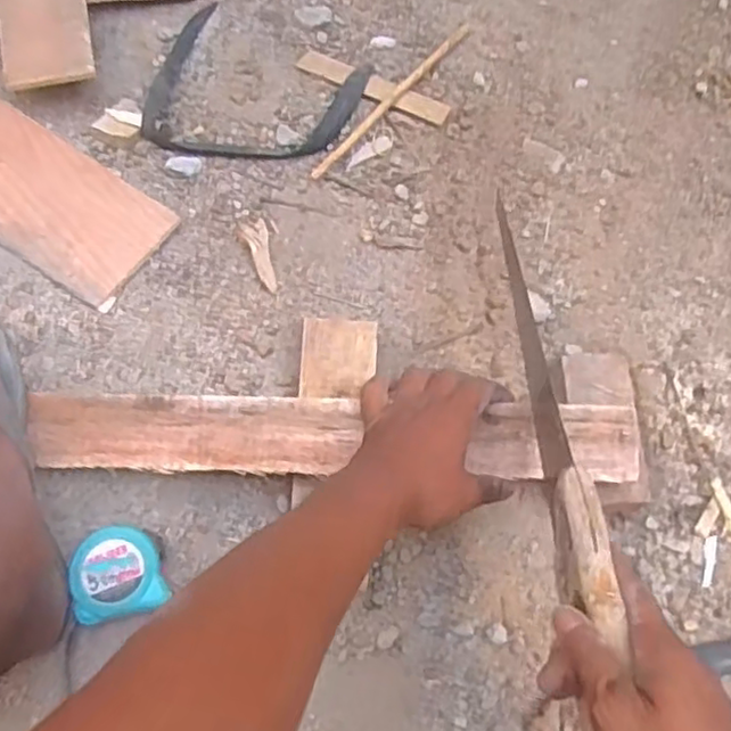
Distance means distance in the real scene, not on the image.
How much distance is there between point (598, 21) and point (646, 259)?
0.287m

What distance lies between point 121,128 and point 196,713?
0.602 meters

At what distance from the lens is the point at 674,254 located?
0.700 meters

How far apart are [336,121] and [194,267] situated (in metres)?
0.205

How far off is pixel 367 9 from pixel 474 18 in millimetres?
115

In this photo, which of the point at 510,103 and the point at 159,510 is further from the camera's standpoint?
the point at 510,103

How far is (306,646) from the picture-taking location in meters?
0.309

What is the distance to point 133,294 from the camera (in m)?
0.651

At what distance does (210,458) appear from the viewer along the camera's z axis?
1.796ft

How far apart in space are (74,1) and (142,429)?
446 mm

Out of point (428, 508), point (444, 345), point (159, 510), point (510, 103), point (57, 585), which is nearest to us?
point (428, 508)

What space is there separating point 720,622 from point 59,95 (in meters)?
0.757

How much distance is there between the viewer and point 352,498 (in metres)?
0.403

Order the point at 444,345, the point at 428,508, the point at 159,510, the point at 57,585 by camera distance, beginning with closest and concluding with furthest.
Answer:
1. the point at 428,508
2. the point at 57,585
3. the point at 159,510
4. the point at 444,345

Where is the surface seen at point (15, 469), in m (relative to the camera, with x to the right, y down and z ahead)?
(-0.234, 0.069, 0.499)

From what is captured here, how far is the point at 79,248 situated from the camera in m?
0.653

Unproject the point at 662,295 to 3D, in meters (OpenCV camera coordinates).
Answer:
(0.266, -0.063, 0.683)

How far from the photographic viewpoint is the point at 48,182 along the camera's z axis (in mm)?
671

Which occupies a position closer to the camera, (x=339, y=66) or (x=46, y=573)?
(x=46, y=573)

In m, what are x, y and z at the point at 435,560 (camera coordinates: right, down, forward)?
(0.054, 0.150, 0.587)

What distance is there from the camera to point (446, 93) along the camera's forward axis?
75.0 centimetres

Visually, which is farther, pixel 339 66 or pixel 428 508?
pixel 339 66

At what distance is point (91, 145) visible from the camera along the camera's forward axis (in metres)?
0.701
